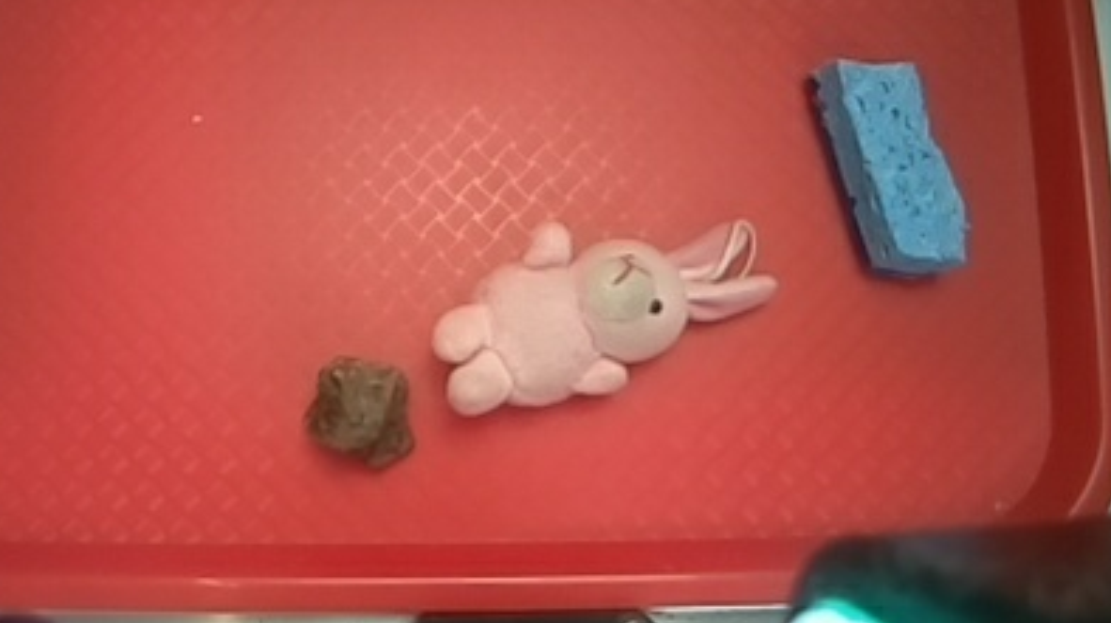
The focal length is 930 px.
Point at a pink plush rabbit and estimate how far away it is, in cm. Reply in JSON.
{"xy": [571, 322], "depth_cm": 26.8}
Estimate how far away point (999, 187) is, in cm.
29.8
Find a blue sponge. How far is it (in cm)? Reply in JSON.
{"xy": [892, 162], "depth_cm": 27.8}
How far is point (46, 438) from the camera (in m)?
0.28
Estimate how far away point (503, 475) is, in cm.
28.8
